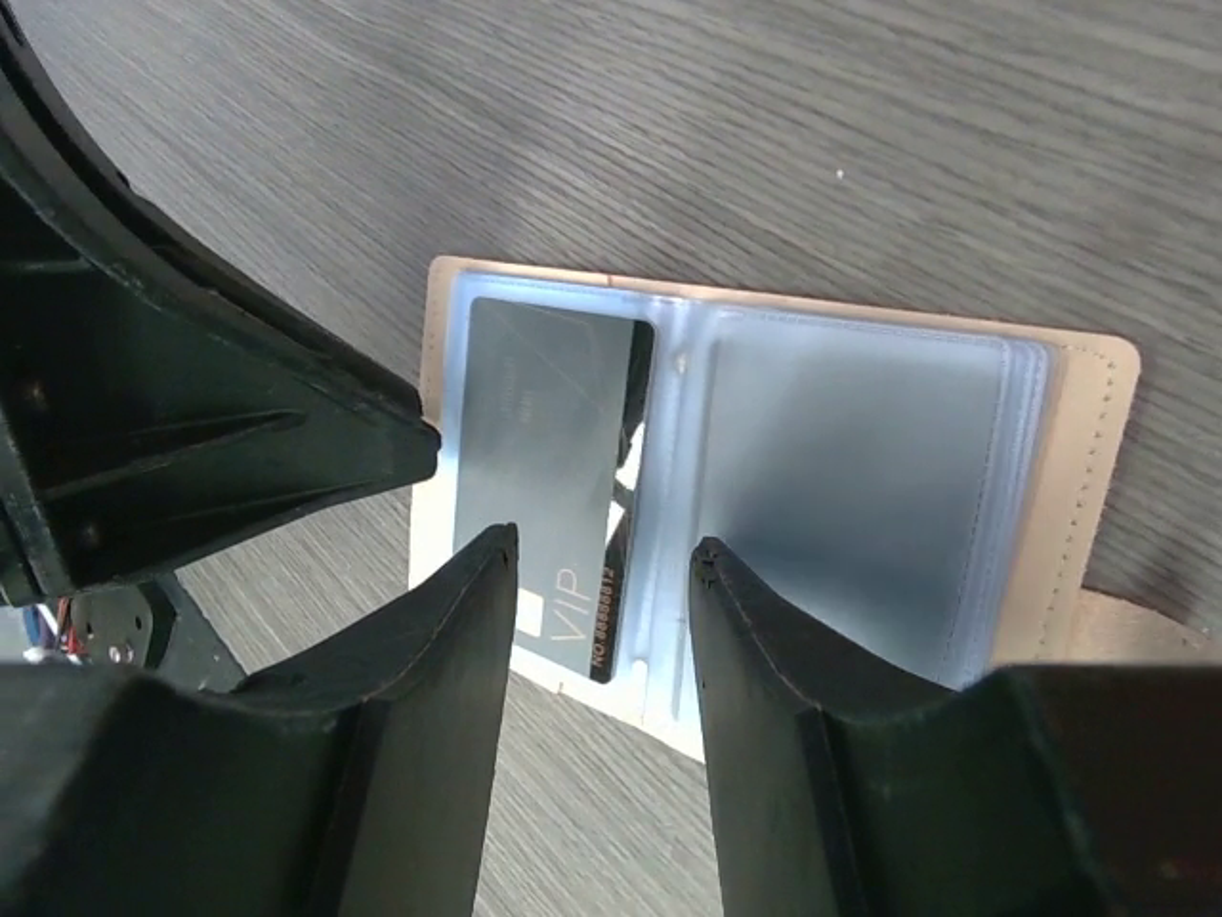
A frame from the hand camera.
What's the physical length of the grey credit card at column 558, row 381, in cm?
8.6 cm.
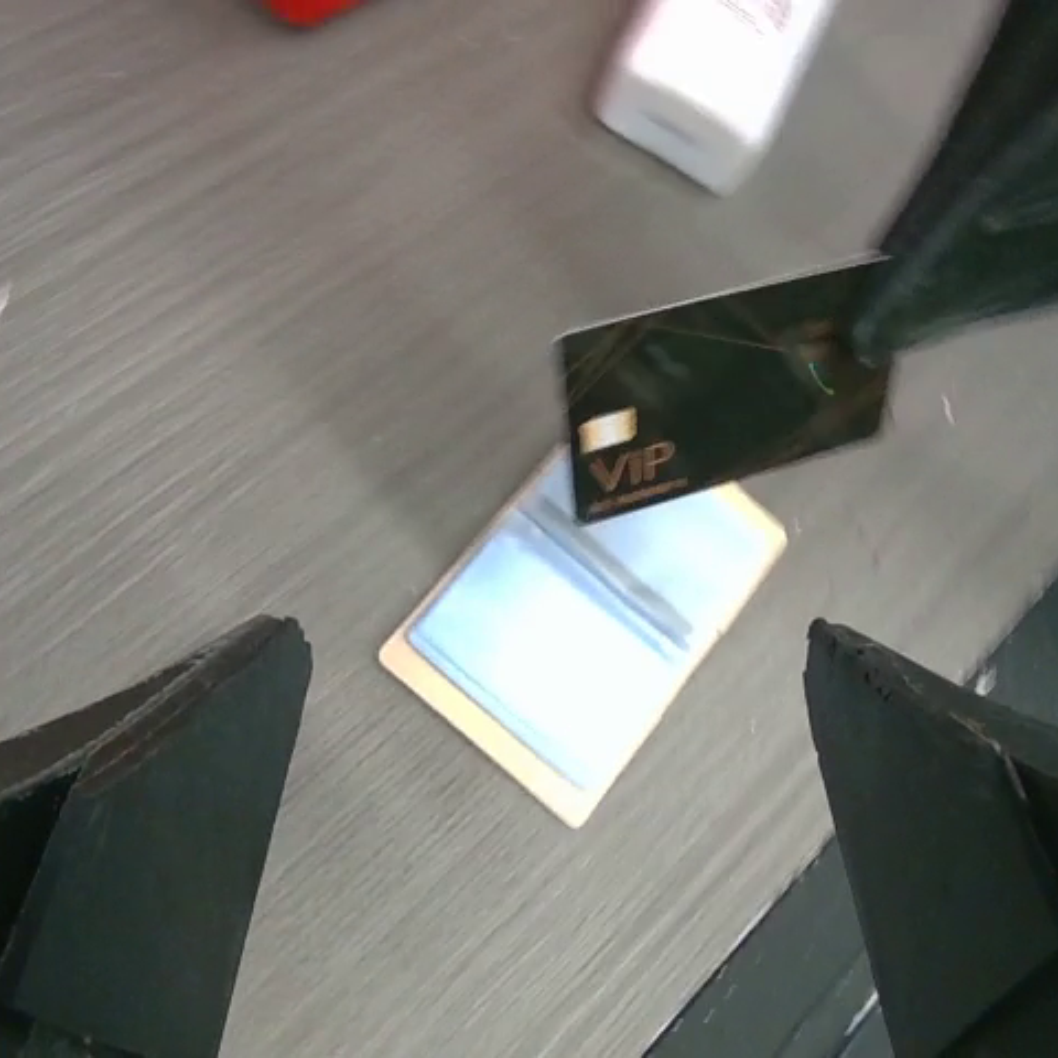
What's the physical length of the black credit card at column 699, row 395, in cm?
6.9 cm.
